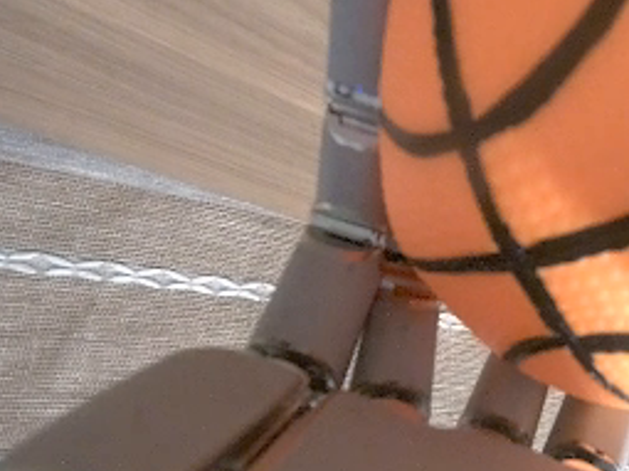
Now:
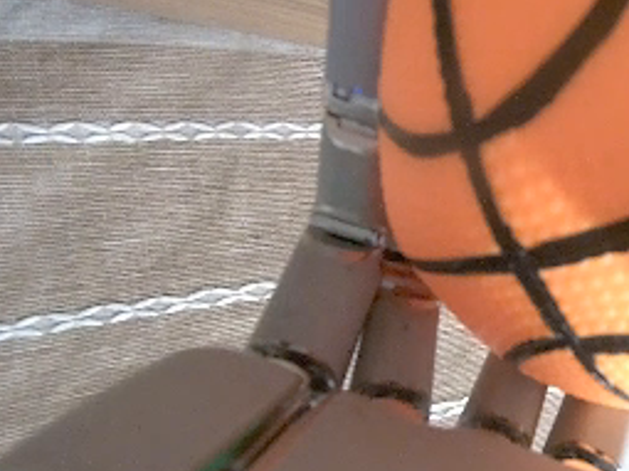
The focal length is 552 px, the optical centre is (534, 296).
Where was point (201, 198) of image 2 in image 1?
[31, 342]
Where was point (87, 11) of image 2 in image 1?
out of view
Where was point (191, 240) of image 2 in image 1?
[0, 391]
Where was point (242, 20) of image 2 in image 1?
[142, 161]
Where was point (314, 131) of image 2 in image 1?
[200, 285]
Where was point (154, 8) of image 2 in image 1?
[37, 131]
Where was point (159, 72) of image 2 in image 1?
[25, 195]
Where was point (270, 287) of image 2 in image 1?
hidden
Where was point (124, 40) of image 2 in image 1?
out of view
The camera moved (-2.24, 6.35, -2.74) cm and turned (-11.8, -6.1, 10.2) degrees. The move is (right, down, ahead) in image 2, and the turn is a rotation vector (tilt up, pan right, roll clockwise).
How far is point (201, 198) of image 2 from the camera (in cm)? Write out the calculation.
In image 1: (31, 342)
Lens distortion: small, but non-square pixels can throw off triangulation
Depth by eye ≈ 36.7 cm
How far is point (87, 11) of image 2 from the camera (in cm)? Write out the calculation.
In image 1: out of view, so can't triangulate
Depth by eye ≈ 33.9 cm
